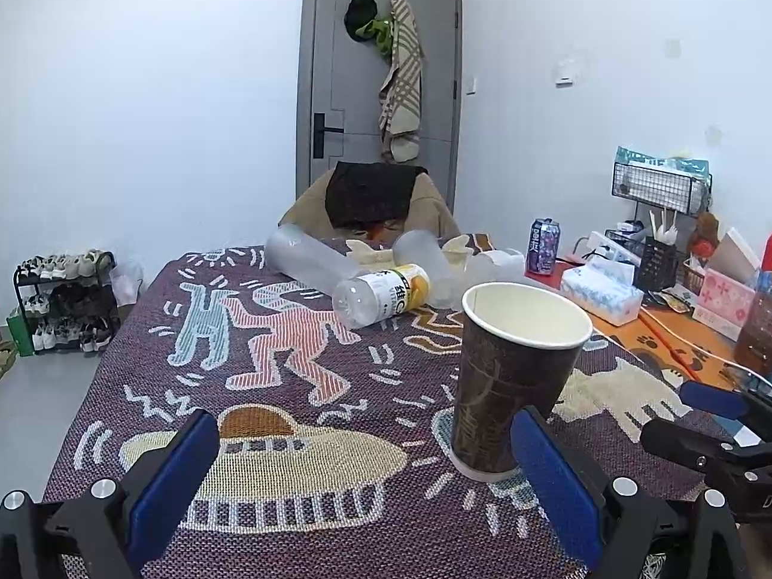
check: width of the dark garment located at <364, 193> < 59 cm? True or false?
True
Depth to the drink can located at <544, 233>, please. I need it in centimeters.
About 67.9 cm
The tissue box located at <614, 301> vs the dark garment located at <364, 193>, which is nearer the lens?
The tissue box
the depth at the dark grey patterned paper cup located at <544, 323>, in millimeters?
About 239 mm
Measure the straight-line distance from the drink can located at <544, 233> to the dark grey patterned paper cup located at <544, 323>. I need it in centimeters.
About 52.7 cm
